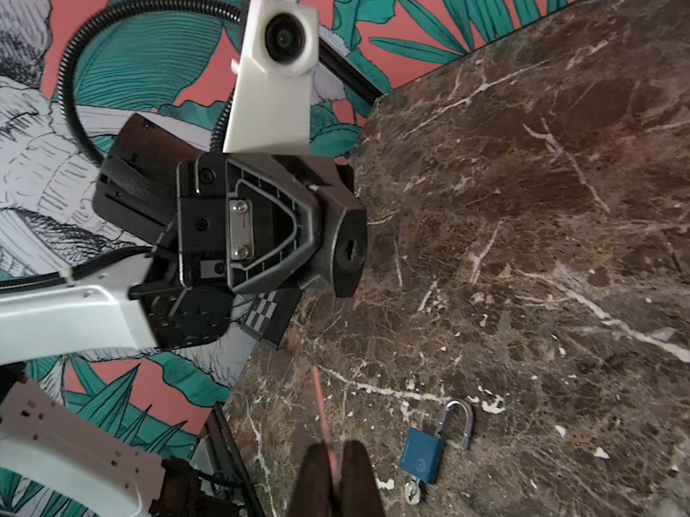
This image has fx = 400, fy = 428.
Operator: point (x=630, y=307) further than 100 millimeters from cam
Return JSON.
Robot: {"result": true}
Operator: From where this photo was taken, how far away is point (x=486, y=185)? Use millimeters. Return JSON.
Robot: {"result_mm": 472}
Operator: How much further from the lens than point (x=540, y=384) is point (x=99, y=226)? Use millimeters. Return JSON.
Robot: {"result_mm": 384}
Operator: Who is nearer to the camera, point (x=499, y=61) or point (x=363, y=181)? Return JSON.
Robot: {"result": "point (x=499, y=61)"}
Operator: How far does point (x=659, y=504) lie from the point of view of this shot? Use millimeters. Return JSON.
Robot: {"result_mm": 241}
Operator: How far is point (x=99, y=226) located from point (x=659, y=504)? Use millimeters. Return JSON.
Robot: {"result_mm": 800}
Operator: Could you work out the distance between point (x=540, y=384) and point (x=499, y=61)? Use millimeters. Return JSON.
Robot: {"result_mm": 439}
